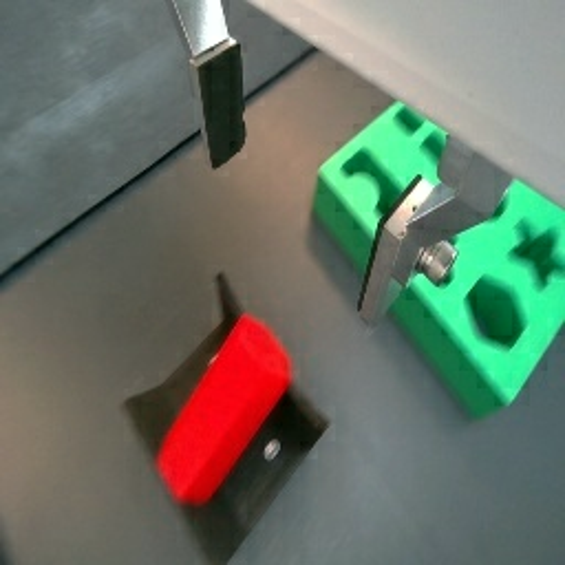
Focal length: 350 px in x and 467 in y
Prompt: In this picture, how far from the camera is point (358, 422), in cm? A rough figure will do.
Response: 31 centimetres

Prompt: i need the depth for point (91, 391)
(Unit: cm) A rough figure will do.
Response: 31 centimetres

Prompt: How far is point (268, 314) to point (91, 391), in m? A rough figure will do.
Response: 0.17 metres

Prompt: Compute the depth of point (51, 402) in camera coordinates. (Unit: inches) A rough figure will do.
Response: 12 inches

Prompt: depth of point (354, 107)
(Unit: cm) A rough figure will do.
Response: 45 centimetres

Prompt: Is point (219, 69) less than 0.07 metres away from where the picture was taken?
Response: no

